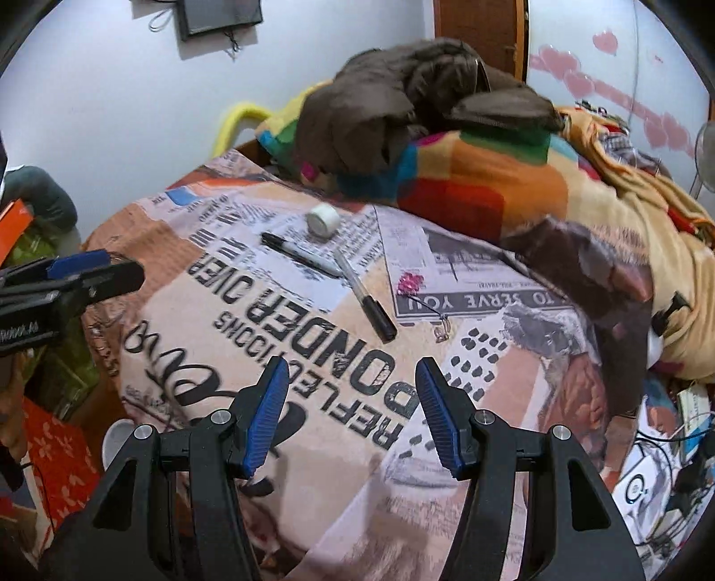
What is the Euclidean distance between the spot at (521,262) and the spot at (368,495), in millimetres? 308
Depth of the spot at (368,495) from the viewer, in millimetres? 154
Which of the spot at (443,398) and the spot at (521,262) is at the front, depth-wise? spot at (443,398)
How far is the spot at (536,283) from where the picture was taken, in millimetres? 262
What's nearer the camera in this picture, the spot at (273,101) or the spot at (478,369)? spot at (478,369)
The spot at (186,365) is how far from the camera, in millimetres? 234
